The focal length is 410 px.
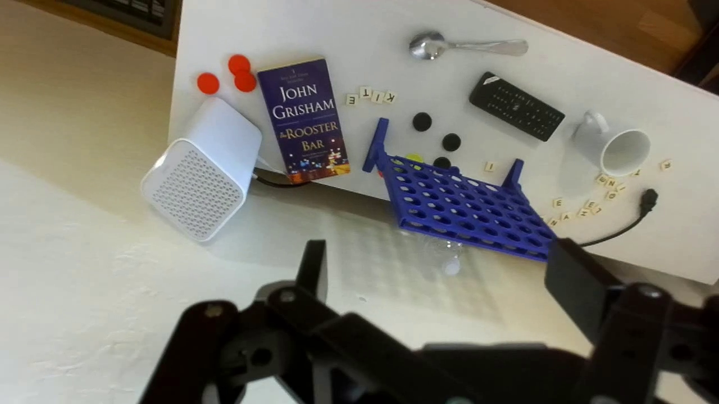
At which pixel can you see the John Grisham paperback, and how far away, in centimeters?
[305, 120], 65.2 centimeters

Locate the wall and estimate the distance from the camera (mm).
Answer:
(360,269), 658 mm

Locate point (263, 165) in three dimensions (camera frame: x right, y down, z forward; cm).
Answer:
(-16.7, -6.6, 69.5)

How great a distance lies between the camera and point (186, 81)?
0.629 meters

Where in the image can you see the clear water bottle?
(448, 255)

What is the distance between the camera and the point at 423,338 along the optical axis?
57.7 cm

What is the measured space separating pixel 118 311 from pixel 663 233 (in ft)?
3.278

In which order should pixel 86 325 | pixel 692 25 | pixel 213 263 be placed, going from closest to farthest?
pixel 86 325, pixel 213 263, pixel 692 25

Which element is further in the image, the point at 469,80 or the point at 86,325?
the point at 469,80

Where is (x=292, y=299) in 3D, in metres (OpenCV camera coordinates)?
(-0.019, 0.026, 0.114)

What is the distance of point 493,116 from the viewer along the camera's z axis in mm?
704

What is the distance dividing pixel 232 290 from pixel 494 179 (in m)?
0.506

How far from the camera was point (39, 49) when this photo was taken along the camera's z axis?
2.706 ft

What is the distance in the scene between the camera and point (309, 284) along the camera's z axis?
126mm

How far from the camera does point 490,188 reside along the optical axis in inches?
27.76

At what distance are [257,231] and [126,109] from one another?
368 millimetres

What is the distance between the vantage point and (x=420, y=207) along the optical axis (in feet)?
1.782

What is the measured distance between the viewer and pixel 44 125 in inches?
24.67

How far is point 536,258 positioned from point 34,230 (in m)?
0.613

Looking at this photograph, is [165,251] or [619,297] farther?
[165,251]
